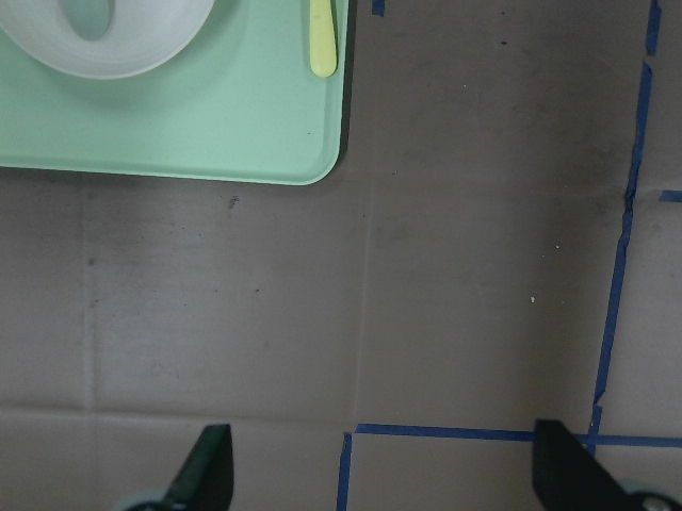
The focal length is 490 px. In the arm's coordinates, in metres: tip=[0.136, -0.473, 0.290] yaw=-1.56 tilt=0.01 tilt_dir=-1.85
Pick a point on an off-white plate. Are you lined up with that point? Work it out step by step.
Off-white plate: at (150, 31)
Spot straight below the gripper: (355, 288)
Gap right in the image: about -0.169 m
Gap up in the image: about 0.224 m
Image right, in the arm's axes = (cos(yaw), sin(yaw)) = (cos(-1.56), sin(-1.56)) = (0.011, -1.000)
Image up, in the arm's axes = (-sin(yaw), cos(yaw)) = (1.000, 0.011)
Move = gap right * image right + gap up * image up = -0.169 * (0.011, -1.000) + 0.224 * (1.000, 0.011) = (0.222, 0.171) m
New position = tip + move = (0.136, -0.473) + (0.222, 0.171) = (0.358, -0.302) m
Length of the move = sqrt(0.222^2 + 0.171^2) = 0.280 m
Lined up (within 0.02 m)? 0.280 >= 0.02, so no
